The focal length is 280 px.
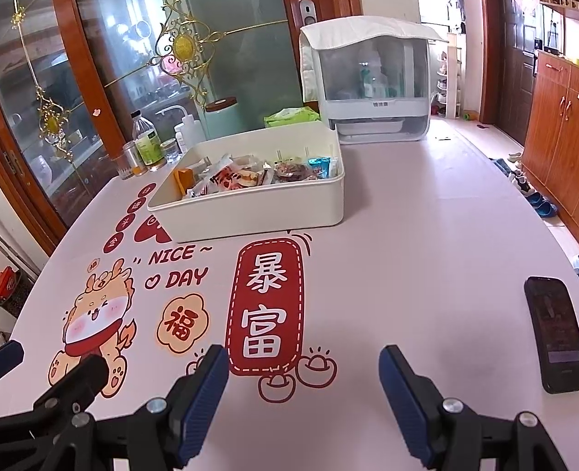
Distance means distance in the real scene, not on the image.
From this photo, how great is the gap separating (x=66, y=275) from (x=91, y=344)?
267 mm

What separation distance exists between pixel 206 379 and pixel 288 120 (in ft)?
2.146

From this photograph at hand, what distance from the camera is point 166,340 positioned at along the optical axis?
1.043ft

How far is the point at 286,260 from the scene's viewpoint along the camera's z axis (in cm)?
38.1

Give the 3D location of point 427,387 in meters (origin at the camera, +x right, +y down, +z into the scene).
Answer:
(0.045, 0.048, 0.073)

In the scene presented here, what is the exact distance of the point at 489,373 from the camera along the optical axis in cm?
20.7

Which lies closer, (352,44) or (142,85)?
(352,44)

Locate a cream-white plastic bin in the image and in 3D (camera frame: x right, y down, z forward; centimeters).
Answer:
(252, 217), at (-5.4, -2.7, 40.8)

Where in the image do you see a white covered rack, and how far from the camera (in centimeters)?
(372, 79), 51.7 centimeters

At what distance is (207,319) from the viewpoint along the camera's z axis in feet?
1.088

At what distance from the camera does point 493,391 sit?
193 millimetres

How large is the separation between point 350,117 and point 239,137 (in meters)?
0.235

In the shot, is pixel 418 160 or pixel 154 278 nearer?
pixel 154 278

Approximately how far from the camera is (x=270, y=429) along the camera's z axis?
21.9cm

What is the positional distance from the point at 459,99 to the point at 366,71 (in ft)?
9.678

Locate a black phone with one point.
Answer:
[556,334]

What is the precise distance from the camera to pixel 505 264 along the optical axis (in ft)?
0.986

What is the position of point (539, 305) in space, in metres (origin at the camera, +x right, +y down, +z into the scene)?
(0.303, 0.071, 0.231)

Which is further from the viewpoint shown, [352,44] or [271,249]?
[352,44]

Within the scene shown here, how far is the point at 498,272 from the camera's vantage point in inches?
11.57
